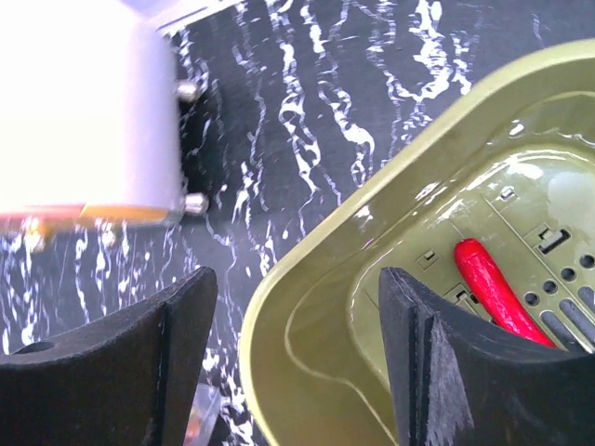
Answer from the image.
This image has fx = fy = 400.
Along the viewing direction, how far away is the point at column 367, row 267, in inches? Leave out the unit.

14.0

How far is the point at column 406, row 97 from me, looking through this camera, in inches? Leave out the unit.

14.1

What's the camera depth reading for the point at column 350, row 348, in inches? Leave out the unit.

13.8

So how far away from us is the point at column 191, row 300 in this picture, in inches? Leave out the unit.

4.7

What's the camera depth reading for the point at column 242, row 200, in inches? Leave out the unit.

17.1

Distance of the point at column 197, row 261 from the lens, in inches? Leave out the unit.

18.1

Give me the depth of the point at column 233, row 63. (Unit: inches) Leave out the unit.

17.3

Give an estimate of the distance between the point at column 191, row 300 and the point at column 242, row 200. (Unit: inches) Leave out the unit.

12.6

